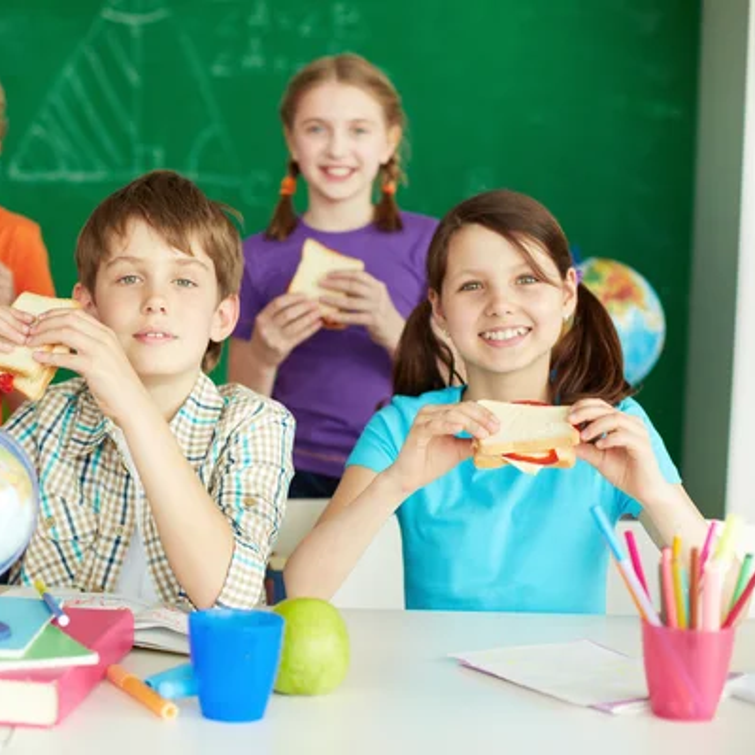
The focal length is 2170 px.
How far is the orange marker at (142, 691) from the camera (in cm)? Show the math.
Edges: (107, 667), (176, 716)
Actual span across the line of sight: about 5.9 cm
Span in the image = sqrt((176 - 107)^2 + (716 - 667)^2) = 85 px
Depth = focal length * actual span / span in the image = 2170 * 5.9 / 85 = 150.6 cm
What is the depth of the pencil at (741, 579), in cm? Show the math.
Edges: (753, 552), (730, 607)
Actual span across the line of sight: about 4.2 cm
Span in the image = sqrt((753 - 730)^2 + (607 - 552)^2) = 60 px
Depth = focal length * actual span / span in the image = 2170 * 4.2 / 60 = 151.9 cm
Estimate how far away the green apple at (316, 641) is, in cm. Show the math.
Edges: (309, 598), (309, 696)
Actual span across the line of sight: about 6.9 cm
Span in the image = 696 - 598 = 98 px
Depth = focal length * actual span / span in the image = 2170 * 6.9 / 98 = 152.8 cm
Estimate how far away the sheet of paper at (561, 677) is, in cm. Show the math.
Edges: (464, 652), (637, 709)
Actual span across the line of sight: about 13.3 cm
Span in the image = sqrt((637 - 464)^2 + (709 - 652)^2) = 182 px
Depth = focal length * actual span / span in the image = 2170 * 13.3 / 182 = 158.6 cm
